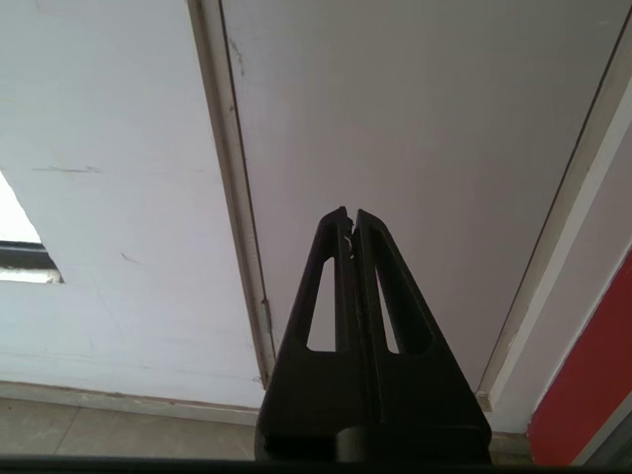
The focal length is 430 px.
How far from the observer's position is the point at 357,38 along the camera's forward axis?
0.58 meters

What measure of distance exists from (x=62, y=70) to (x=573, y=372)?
3.354ft

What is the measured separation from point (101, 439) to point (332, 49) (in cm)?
118.3

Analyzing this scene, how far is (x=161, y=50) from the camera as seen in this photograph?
586mm

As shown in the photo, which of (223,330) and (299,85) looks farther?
(223,330)

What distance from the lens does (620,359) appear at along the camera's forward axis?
0.69 meters

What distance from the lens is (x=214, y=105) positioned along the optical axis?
0.65 metres

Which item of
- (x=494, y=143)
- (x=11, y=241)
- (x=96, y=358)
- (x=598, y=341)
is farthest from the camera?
(x=96, y=358)

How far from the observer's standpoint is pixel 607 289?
0.73 metres

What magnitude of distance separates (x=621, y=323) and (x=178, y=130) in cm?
76.7

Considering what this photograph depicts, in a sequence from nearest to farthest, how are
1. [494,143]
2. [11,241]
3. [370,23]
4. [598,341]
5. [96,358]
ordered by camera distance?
[370,23] → [494,143] → [598,341] → [11,241] → [96,358]

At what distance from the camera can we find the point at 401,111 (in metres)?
0.63

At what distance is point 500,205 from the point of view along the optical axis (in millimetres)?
708

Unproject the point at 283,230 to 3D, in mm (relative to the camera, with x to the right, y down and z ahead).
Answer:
(-60, -12, 799)

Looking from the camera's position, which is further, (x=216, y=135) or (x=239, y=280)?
(x=239, y=280)

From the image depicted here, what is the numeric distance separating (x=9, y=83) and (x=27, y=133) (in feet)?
0.27

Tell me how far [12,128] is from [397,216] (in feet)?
2.13

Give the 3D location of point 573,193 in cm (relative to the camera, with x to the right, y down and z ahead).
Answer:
(40.4, -6.9, 67.3)

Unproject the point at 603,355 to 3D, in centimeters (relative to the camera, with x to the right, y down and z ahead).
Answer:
(49.3, 20.4, 73.0)

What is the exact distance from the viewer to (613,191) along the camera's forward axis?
2.050ft

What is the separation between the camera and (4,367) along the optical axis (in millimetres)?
1194

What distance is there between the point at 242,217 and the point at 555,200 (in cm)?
53.1

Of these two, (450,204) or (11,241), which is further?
(11,241)
